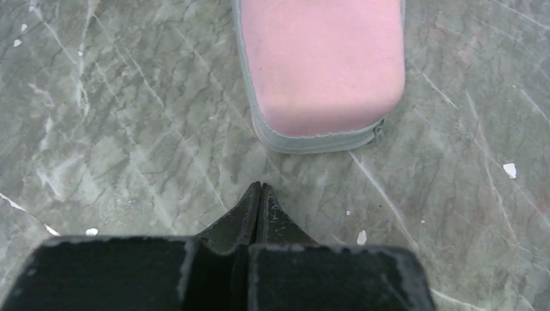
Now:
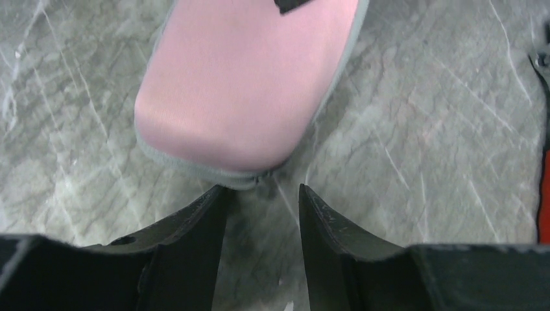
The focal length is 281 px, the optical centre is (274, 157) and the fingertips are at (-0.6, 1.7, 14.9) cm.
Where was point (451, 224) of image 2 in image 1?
[511, 135]
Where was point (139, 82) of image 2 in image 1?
[182, 56]
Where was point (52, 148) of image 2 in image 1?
[121, 124]
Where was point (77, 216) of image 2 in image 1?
[152, 178]
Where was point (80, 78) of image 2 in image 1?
[132, 62]
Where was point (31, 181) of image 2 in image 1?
[109, 154]
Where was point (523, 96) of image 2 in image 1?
out of view
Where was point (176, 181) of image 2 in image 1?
[231, 134]
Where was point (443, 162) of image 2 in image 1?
[487, 77]
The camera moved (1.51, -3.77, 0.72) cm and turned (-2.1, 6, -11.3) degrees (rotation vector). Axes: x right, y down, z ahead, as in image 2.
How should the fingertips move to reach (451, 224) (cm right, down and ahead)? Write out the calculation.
Match in image 1: (511, 135)
Lens distortion: small
Without the rotation = (511, 135) rotated by (2.1, -6, 11.3) degrees = (466, 167)
Shift in y = 167 - 224 = -57 px
Pixels from centre = 167 - 157 = 10 px
Depth = (focal length * move down - pixels from centre * move ahead) / shift = (281 * (-3.77) - 10 * 0.72) / (-57) = (-1059.37 - 7.2) / (-57) = -1066.57 / (-57) = 18.7 cm
Right of the camera ~ 11.9 cm
Down from the camera ~ 4.6 cm
Offset = (right, down, depth) - fingertips = (11.9, 4.6, 18.7) - (-0.6, 1.7, 14.9) = (12.5, 2.9, 3.8) cm
Between the fingers? no
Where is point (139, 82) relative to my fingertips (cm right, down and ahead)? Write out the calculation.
Match in image 1: (182, 56)
Lens distortion: small
Without the rotation = (182, 56) rotated by (2.1, -6, 11.3) degrees = (171, 20)
Shift in y = 20 - 82 = -62 px
Pixels from centre = 20 - 157 = -137 px
Depth = (focal length * move down - pixels from centre * move ahead) / shift = (281 * (-3.77) - (-137) * 0.72) / (-62) = (-1059.37 - (-98.64)) / (-62) = -960.73 / (-62) = 15.5 cm
Right of the camera = (x - centre x) * depth / focal length = (139 - 274) * 15.5 / 281 = -7.4 cm
Down from the camera = (y - centre y) * depth / focal length = (82 - 157) * 15.5 / 281 = -4.1 cm
Offset = (right, down, depth) - fingertips = (-7.4, -4.1, 15.5) - (-0.6, 1.7, 14.9) = (-6.8, -5.8, 0.6) cm
Between the fingers? no
